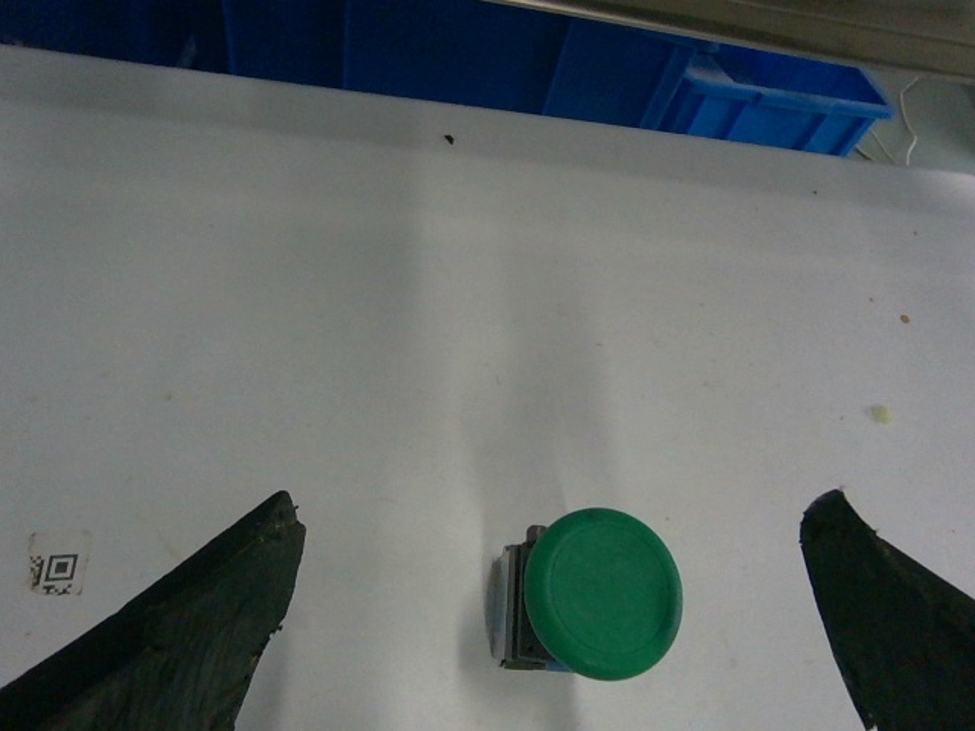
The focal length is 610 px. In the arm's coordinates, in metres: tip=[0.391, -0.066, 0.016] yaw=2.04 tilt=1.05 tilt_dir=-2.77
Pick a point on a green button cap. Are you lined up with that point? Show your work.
Green button cap: at (610, 591)
Where the gripper would land if lowered straight down: (466, 619)
Offset right in the image ≈ 0.023 m
Offset up in the image ≈ -0.004 m
Image right, in the arm's axes = (cos(yaw), sin(yaw)) = (cos(2.04), sin(2.04)) = (-0.452, 0.892)
Image up, in the arm's axes = (-sin(yaw), cos(yaw)) = (-0.892, -0.452)
Move = offset right * image right + offset up * image up = 0.023 * (-0.452, 0.892) + (-0.004) * (-0.892, -0.452) = (-0.007, 0.022) m
Target = tip + move = (0.391, -0.066) + (-0.007, 0.022) = (0.384, -0.044) m
Distance to move = sqrt((-0.007)^2 + 0.022^2) = 0.023 m
Lined up (within 0.02 m)? 0.023 >= 0.02, so no
